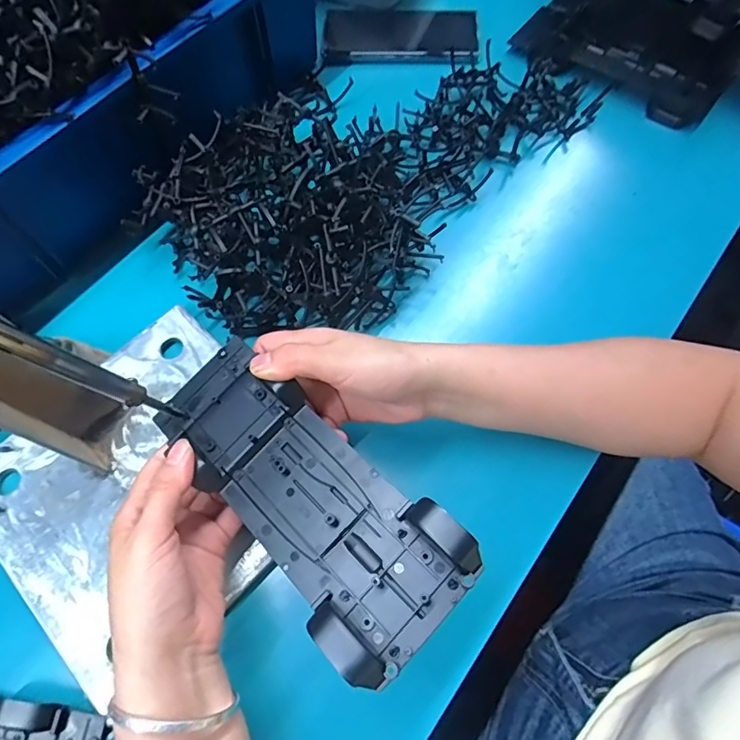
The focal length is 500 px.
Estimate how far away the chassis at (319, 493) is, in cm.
25.8
